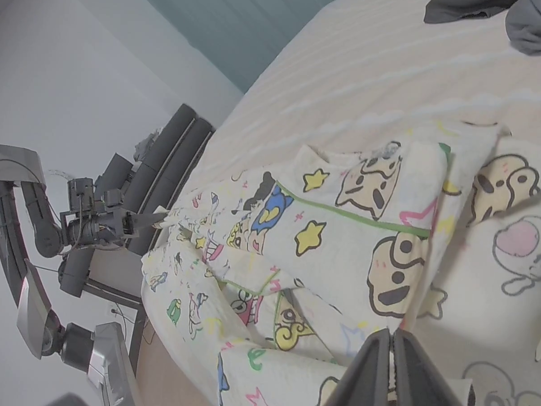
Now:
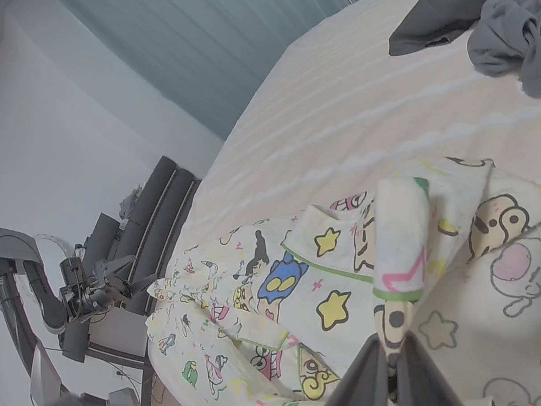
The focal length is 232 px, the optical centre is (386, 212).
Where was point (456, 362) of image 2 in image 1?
[440, 335]
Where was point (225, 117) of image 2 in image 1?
[248, 71]
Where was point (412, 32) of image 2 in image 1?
[450, 2]
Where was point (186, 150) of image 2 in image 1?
[206, 100]
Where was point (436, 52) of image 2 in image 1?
[472, 24]
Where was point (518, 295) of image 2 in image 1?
[521, 273]
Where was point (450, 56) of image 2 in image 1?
[487, 30]
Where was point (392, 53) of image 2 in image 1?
[427, 20]
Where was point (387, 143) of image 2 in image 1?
[407, 104]
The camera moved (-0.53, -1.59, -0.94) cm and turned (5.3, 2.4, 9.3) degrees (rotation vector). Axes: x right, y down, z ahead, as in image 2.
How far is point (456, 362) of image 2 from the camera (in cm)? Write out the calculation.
In image 1: (440, 335)
Lens distortion: too large to triangulate
Estimated depth ~ 11.3 cm
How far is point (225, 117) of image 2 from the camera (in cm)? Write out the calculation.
In image 1: (248, 71)
Lens distortion: too large to triangulate
Estimated depth ~ 174.3 cm
